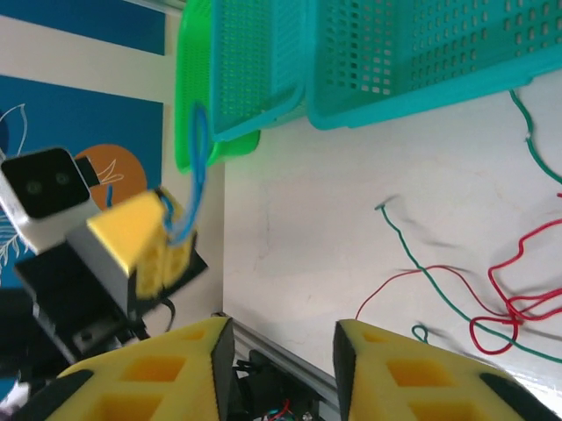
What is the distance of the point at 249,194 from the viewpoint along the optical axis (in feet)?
2.217

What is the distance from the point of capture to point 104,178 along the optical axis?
711 mm

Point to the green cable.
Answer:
[439,292]

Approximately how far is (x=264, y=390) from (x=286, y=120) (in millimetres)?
410

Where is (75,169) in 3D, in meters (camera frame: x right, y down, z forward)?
(-0.138, -0.028, 0.233)

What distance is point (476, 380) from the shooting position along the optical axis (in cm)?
6.1

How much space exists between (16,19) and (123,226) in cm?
72.2

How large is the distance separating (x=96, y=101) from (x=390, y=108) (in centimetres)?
66.0

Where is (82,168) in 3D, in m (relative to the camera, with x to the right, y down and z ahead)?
(-0.136, -0.029, 0.236)

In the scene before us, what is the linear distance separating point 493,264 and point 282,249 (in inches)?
13.15

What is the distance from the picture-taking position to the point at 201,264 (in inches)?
9.21

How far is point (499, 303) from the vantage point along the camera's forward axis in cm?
28.5

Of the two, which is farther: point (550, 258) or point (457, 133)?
point (457, 133)

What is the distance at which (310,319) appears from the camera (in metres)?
0.503

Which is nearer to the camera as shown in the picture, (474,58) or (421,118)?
(474,58)

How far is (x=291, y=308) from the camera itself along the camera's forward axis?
546 mm

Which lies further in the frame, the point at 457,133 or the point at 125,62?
the point at 125,62

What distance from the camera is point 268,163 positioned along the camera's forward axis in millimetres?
617
